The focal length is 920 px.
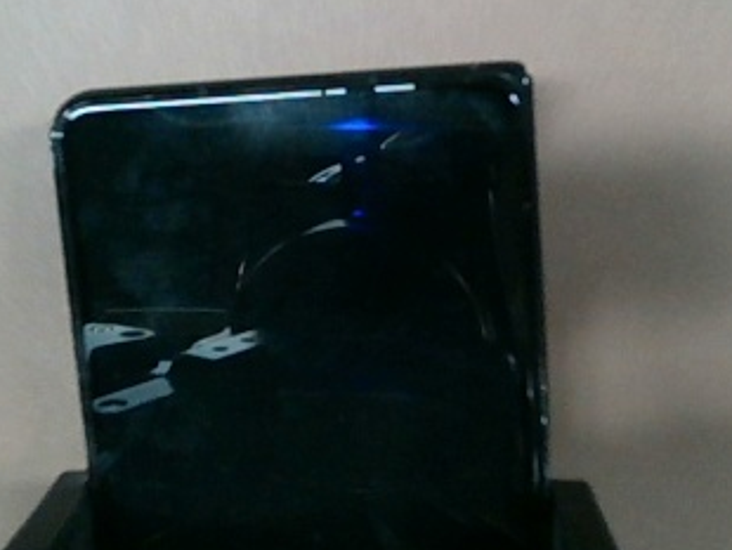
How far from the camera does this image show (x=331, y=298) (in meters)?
0.15

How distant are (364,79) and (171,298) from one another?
0.159 ft

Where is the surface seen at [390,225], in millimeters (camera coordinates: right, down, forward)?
(4, -8, 150)

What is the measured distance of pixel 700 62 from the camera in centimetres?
15.7

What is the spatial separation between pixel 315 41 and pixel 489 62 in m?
0.03

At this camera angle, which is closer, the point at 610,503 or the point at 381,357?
the point at 381,357

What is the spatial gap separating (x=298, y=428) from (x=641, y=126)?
0.08 meters

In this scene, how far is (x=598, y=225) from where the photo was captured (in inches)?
6.44

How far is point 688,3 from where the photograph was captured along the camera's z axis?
15.4 centimetres

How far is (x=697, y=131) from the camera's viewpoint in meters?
0.16

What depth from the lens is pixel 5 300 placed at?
6.65 inches

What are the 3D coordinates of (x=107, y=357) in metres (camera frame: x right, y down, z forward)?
(-0.043, 0.013, 0.156)

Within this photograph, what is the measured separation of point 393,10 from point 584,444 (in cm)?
8.7

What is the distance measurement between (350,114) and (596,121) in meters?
0.04

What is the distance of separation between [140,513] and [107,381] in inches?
0.93

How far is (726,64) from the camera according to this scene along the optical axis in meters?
0.16

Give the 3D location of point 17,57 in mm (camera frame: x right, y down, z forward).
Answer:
(-61, -38, 159)

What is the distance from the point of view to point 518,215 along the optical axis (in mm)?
150

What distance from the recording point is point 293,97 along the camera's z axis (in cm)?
14.7

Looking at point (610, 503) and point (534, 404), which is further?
point (610, 503)

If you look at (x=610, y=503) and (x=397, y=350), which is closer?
(x=397, y=350)
